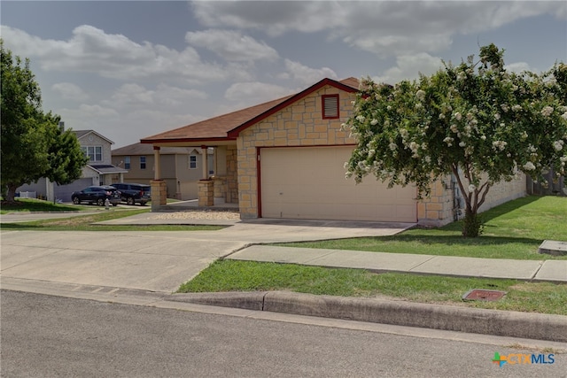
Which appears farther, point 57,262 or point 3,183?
point 3,183

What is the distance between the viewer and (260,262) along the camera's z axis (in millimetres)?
9750

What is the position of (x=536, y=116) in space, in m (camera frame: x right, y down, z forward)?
(4.92, -1.41, 11.14)

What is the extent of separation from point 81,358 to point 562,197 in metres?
29.0

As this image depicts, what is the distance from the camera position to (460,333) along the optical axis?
20.6 feet

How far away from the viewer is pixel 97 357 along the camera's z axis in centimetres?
582

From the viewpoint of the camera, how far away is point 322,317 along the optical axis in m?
7.14

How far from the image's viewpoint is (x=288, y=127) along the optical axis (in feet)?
60.0

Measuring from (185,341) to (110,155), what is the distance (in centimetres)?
5700

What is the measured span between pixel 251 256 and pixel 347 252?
176 cm

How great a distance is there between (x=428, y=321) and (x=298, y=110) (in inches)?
485

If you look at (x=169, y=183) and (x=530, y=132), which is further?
(x=169, y=183)

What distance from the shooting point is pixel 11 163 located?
23.2 m

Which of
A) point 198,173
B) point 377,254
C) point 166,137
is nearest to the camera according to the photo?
point 377,254

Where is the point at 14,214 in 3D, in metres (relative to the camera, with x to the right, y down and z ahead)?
(-15.99, 1.53, 34.06)

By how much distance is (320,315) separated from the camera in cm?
718

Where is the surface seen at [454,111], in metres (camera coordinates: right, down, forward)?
(3.25, -1.47, 10.91)

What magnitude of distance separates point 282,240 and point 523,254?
16.5 ft

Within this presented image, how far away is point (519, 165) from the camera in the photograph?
11211mm

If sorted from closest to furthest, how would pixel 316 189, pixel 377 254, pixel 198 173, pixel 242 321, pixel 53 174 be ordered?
1. pixel 242 321
2. pixel 377 254
3. pixel 316 189
4. pixel 53 174
5. pixel 198 173

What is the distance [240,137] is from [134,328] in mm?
12769

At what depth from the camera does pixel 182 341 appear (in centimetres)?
627

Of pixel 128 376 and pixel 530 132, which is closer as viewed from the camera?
pixel 128 376
